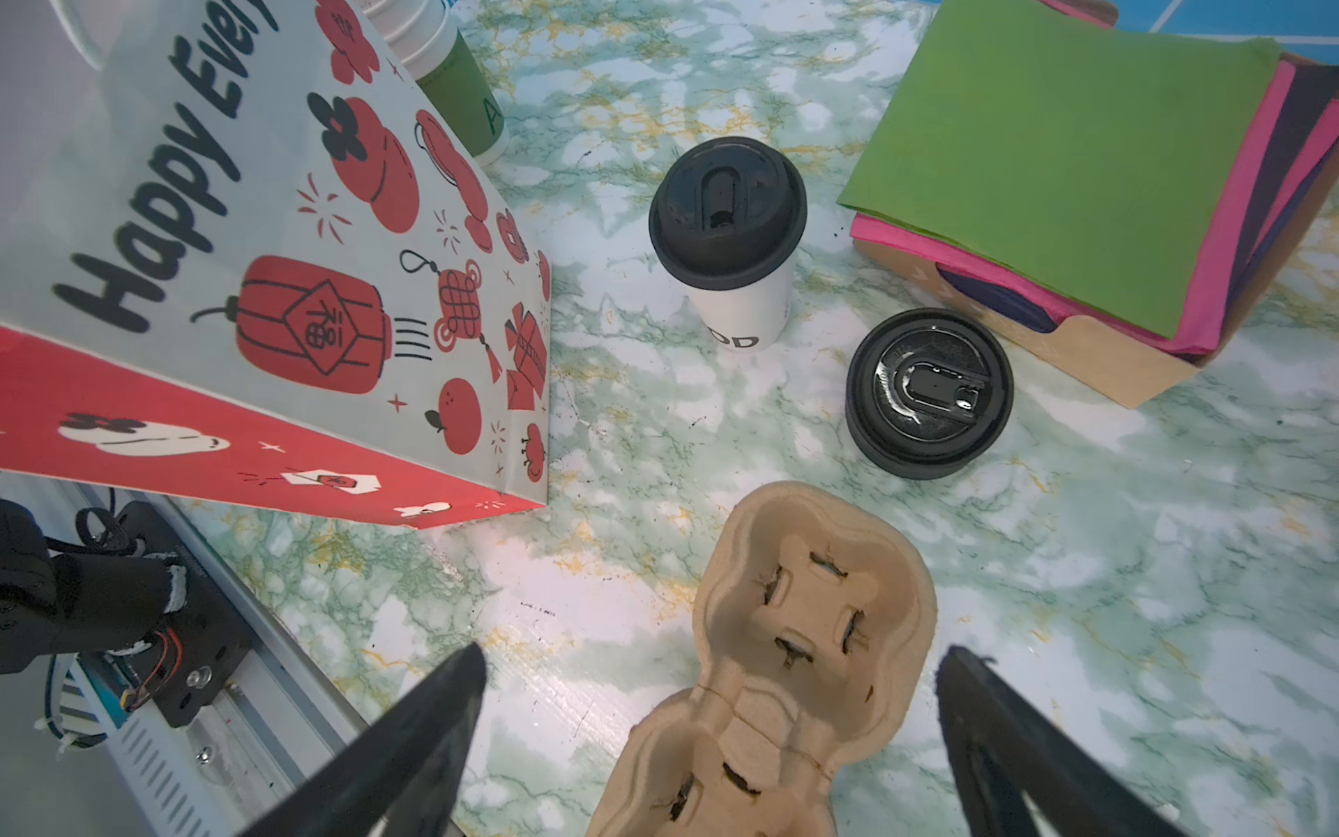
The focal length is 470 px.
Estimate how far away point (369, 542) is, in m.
0.364
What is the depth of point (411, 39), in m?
0.365
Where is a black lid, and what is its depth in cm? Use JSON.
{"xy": [727, 207], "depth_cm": 24.4}
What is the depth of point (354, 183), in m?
0.199
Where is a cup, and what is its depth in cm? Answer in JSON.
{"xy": [467, 91], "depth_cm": 41.8}
